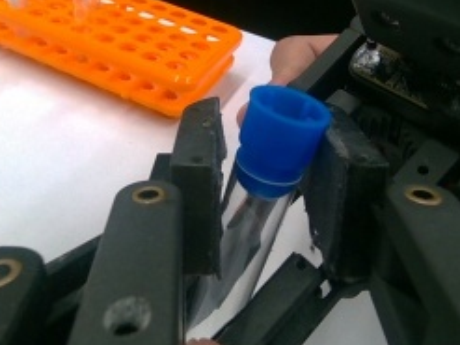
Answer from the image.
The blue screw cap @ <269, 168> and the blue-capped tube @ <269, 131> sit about one centimetre from each other.
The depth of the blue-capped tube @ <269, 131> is eight centimetres.
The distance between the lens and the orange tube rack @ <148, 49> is thirty-three centimetres.
